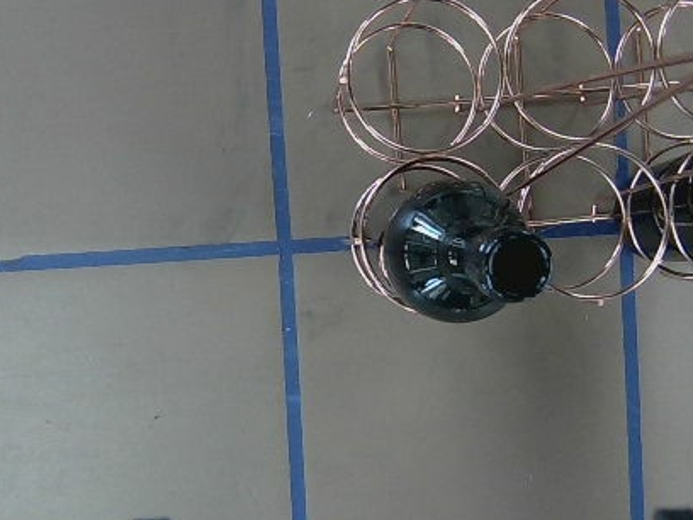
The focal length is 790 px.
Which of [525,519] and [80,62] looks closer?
[80,62]

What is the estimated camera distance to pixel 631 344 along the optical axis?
1.820 feet

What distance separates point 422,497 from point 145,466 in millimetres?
191

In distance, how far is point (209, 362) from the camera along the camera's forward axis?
537 mm

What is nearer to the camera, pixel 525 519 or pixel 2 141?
pixel 2 141

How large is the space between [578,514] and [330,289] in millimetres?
237

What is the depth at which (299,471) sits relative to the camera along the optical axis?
545 millimetres

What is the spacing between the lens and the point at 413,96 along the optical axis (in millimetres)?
537

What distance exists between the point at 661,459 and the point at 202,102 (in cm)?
40.7

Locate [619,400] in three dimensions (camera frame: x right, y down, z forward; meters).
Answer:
(0.193, 0.099, 0.556)

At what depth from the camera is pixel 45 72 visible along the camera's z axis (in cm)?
52.0

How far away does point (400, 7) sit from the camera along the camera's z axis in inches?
21.01

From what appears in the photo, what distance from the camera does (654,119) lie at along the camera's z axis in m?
0.547

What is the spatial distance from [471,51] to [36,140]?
0.984 feet

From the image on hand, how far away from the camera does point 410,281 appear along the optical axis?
380 mm

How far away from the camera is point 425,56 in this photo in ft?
1.760

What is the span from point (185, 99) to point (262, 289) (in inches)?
5.45

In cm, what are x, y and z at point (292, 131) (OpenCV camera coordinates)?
(-3.6, -8.7, 53.3)

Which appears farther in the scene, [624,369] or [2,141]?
[624,369]

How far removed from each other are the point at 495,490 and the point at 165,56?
375 mm

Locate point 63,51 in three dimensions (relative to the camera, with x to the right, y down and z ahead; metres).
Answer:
(-0.188, -0.139, 0.520)
